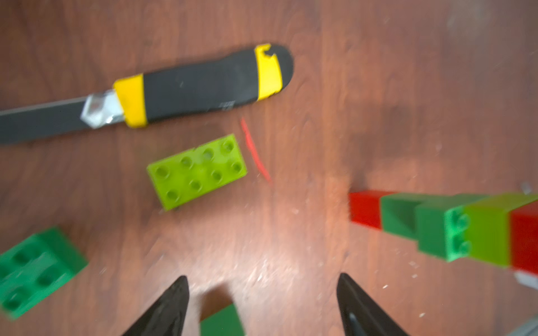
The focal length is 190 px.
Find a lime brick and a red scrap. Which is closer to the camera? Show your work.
Lime brick: pixel (189, 174), depth ≈ 13.6 cm
Red scrap: pixel (251, 146), depth ≈ 17.2 cm
Depths: 13.6 < 17.2
Closer to the camera: lime brick
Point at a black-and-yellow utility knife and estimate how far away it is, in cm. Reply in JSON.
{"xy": [234, 81], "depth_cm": 14.8}
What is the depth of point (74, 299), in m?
0.129
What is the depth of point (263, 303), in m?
0.178
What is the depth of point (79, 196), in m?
0.129
